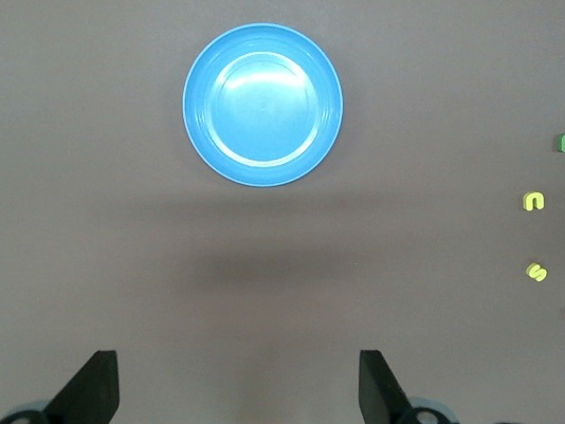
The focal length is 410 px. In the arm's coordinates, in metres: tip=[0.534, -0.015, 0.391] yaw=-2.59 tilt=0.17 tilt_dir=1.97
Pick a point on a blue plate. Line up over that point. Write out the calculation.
Blue plate: at (263, 94)
Spot straight below the gripper: (264, 179)
Error right in the picture ~ 0.001 m
Error up in the picture ~ 0.106 m
Picture right, in the arm's axes = (cos(yaw), sin(yaw)) = (cos(-2.59), sin(-2.59)) = (-0.852, -0.524)
Picture up, in the arm's axes = (-sin(yaw), cos(yaw)) = (0.524, -0.852)
Move = error right * picture right + error up * picture up = 0.001 * (-0.852, -0.524) + 0.106 * (0.524, -0.852) = (0.055, -0.091) m
Goal = tip + move = (0.534, -0.015) + (0.055, -0.091) = (0.589, -0.106) m
Distance to move = sqrt(0.055**2 + (-0.091)**2) = 0.106 m
Lined up before the move (within 0.02 m)? 0.106 >= 0.02, so no
